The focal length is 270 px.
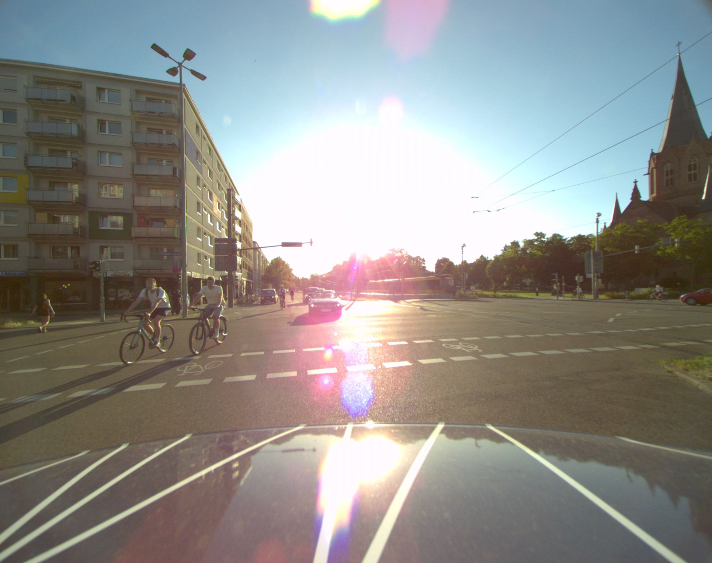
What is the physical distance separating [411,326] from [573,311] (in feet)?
38.6

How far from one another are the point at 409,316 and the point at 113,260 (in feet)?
87.1

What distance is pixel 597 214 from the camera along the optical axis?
41.1 m

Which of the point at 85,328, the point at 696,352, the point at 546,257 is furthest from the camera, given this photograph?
the point at 546,257

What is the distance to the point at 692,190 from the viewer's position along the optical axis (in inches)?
2978

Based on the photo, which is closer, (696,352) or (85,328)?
(696,352)

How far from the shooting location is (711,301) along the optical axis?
65.8 feet

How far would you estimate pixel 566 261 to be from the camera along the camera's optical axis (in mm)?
70869

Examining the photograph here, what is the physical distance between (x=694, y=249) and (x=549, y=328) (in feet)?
172

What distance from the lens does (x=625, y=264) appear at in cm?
5540

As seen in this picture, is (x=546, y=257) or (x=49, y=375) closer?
(x=49, y=375)

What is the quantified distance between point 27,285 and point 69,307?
13.3ft

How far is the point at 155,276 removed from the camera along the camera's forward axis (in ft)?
87.1

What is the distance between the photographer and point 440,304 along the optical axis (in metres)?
23.2

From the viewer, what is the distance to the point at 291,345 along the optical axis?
7593mm

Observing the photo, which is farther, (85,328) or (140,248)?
(140,248)

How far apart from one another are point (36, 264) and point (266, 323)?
79.1 ft

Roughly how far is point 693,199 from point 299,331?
11692cm

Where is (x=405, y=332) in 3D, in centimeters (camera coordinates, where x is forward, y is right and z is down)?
(906, 166, 174)

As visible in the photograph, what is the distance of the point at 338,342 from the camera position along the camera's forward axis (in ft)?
25.7

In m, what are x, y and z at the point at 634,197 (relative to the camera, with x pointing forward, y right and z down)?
(76.64, 76.77, -22.88)

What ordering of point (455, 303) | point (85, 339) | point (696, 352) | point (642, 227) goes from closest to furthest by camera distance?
point (696, 352), point (85, 339), point (455, 303), point (642, 227)

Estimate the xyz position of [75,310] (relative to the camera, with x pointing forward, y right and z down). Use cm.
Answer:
(2477, -2648, 273)
